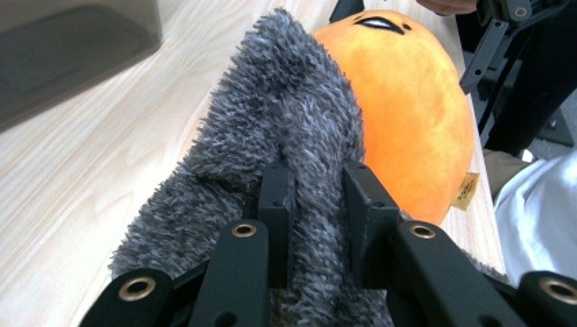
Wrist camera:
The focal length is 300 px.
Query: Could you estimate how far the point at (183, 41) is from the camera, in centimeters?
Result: ~29.0 centimetres
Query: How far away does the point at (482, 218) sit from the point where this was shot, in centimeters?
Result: ~19.8 centimetres
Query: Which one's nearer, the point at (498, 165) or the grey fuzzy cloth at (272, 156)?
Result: The grey fuzzy cloth at (272, 156)
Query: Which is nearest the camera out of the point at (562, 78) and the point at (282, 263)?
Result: The point at (282, 263)
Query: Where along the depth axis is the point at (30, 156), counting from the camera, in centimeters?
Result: ~19.9 centimetres
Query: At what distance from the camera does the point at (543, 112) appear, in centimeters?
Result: ~43.0 centimetres
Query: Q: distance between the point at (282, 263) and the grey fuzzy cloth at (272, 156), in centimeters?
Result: ~3.6 centimetres
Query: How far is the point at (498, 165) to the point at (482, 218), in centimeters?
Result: ~19.9 centimetres
